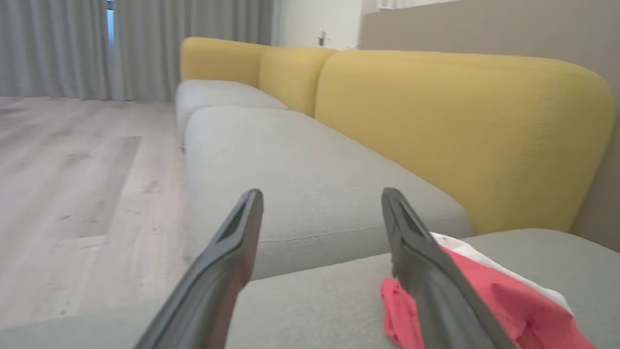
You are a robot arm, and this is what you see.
The point at column 33, row 175 or the point at column 118, row 70: which one is farther away from the camera? -> point at column 118, row 70
I want to know how far the point at column 123, row 34 is from the camera. Use m. -> 2.84
Which is at less depth: the point at column 306, row 132 or the point at column 227, row 9? -> point at column 306, row 132
How far does the camera sit from the point at column 263, row 96, in m? -> 1.82
Depth estimate for the point at column 555, row 106, please. Use m. -> 0.59
The point at column 227, row 9 and the point at column 555, row 106: distance, in m? -> 3.22
